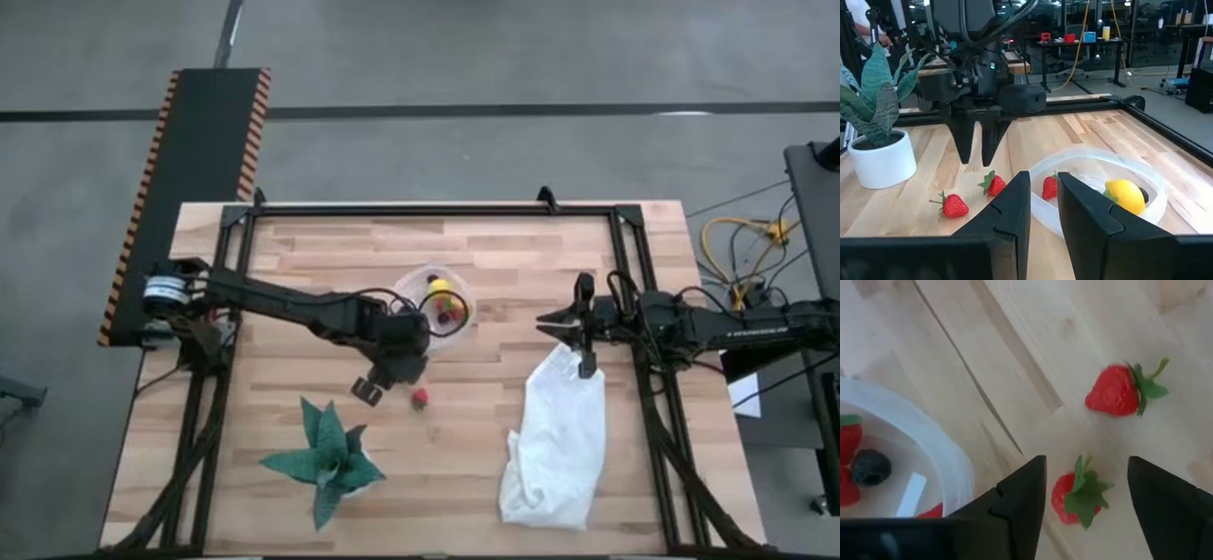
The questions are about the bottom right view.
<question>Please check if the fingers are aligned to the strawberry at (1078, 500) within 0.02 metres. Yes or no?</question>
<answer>No</answer>
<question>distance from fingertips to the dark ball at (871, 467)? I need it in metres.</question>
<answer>roughly 0.152 metres</answer>
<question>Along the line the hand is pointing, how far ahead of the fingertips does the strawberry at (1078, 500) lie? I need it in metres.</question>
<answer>Looks like 0.021 metres.</answer>
